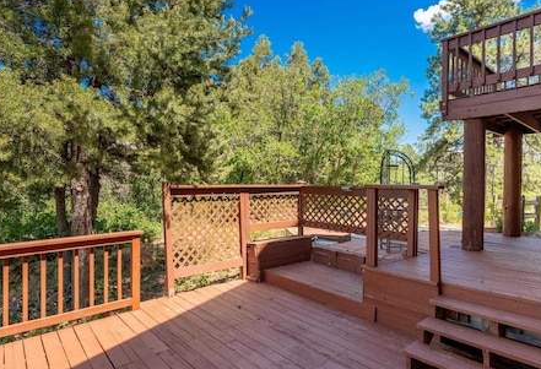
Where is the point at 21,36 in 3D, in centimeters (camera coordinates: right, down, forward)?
(-373, -223, 509)

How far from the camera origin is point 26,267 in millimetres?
2985

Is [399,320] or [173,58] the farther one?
[173,58]

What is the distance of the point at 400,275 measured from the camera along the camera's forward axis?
3.16m

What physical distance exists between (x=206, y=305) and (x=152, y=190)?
732 cm

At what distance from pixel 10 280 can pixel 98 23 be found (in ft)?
25.9

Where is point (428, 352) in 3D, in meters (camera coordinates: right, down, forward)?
(1.17, 1.24, 2.42)

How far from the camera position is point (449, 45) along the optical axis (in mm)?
4318

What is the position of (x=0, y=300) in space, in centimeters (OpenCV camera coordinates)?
(-648, 280, 817)

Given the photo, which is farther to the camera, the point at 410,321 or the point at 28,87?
the point at 28,87

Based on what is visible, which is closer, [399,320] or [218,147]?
[399,320]

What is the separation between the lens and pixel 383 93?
47.8 ft

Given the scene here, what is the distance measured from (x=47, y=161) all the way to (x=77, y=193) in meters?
1.21

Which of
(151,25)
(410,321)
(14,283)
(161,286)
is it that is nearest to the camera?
(410,321)

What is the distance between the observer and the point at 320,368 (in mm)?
2520

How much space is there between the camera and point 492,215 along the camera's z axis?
9.69 metres

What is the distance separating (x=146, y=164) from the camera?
19.4 ft

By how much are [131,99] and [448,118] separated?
4.66 m

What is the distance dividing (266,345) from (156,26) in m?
4.53

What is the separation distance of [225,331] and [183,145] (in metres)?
3.26

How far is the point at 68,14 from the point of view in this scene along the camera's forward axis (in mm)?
4837

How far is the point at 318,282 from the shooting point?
13.8 feet

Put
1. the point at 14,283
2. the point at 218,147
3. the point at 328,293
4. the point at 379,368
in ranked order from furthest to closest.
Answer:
the point at 14,283
the point at 218,147
the point at 328,293
the point at 379,368
